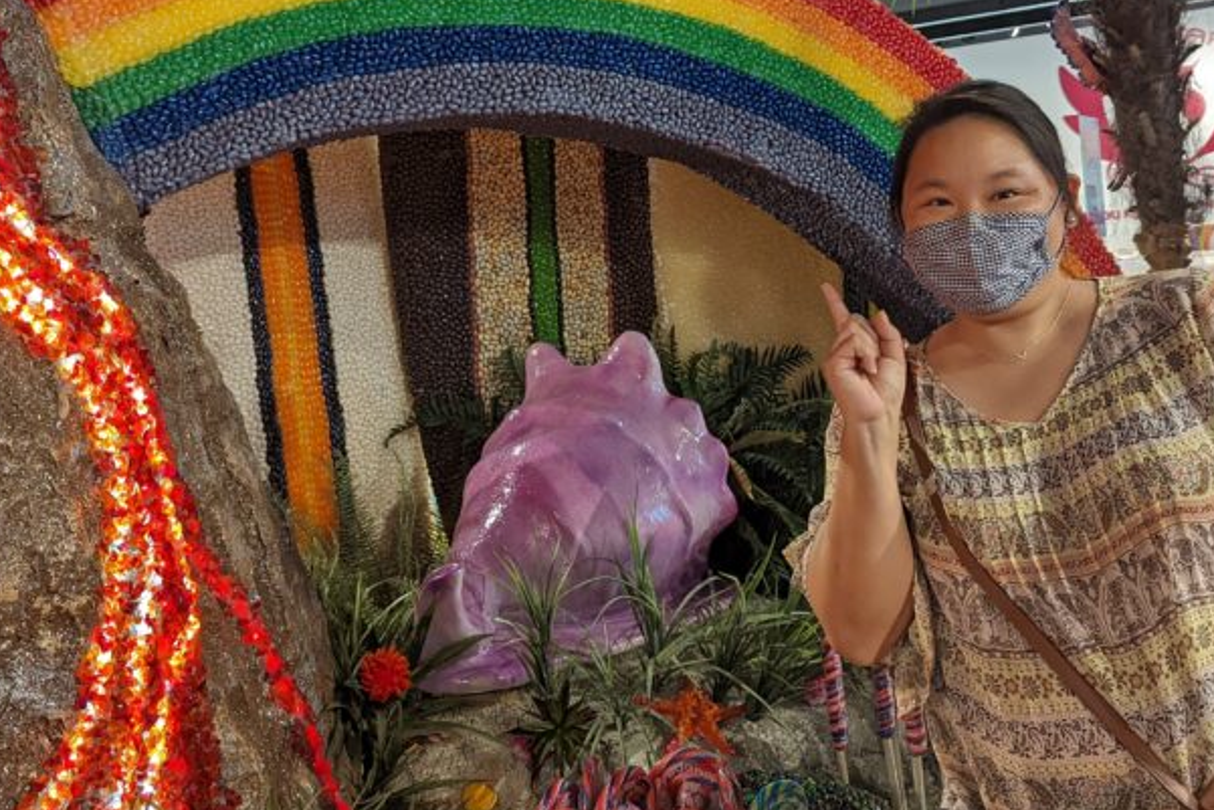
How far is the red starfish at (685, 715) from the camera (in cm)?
211.7
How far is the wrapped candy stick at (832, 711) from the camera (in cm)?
195.8
